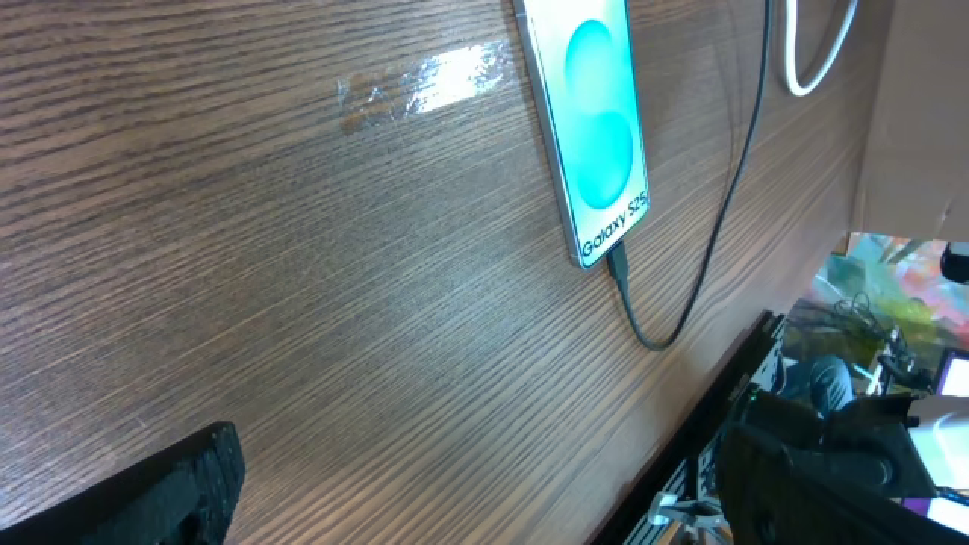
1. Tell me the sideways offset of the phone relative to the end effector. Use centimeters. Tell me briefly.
Approximately 4.0 cm right.
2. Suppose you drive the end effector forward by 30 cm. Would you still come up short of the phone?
no
